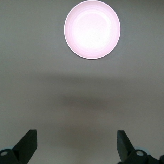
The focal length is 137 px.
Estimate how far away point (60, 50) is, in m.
0.513
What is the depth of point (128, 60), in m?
0.515
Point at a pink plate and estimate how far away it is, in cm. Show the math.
Location: (92, 30)
Endpoints: (64, 29), (120, 29)
Span in the image = 120 - 64 = 56 px
Real span ~ 19.8 cm
Distance from the camera = focal length * real span / span in the image = 137 * 19.8 / 56 = 48.4 cm
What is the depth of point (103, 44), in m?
0.498
